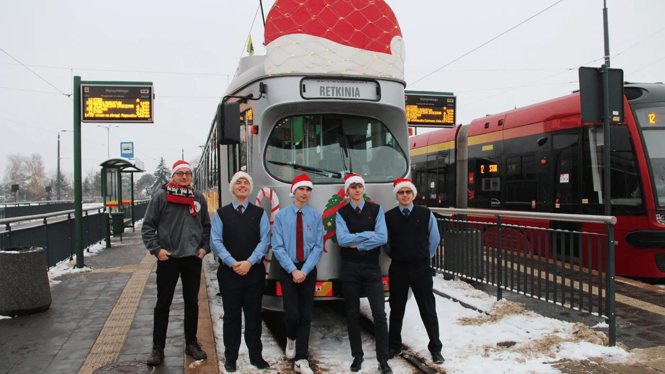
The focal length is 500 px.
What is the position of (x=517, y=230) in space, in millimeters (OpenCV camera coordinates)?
(2343, 548, 6281)

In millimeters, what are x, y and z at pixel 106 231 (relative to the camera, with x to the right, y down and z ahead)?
(-6289, 1247, 13789)

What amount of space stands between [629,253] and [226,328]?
7.07m

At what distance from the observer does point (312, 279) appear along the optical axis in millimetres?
4879

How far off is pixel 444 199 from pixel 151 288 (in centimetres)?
968

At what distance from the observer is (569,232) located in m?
5.41

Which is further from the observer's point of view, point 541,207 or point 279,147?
point 541,207

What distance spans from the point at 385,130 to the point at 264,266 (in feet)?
7.34

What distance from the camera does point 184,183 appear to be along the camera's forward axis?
4879 mm

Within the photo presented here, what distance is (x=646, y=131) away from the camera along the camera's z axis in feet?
28.6

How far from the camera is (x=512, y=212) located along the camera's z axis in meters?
6.57

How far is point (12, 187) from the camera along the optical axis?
136 feet

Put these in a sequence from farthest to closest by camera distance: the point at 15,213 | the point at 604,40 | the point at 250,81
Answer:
the point at 15,213 → the point at 604,40 → the point at 250,81

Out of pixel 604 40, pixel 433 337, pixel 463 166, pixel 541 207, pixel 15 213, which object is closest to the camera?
pixel 433 337

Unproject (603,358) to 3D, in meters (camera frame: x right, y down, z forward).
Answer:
(2.61, 1.65, 4.77)

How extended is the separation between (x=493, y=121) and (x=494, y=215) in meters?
6.58

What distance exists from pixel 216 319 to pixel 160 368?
6.12ft

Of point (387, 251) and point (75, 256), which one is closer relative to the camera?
point (387, 251)

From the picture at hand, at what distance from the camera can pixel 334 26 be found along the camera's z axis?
598cm

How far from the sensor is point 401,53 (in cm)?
632

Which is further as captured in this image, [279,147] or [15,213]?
[15,213]

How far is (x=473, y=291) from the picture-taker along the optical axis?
24.6 ft

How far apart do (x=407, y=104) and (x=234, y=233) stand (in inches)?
378
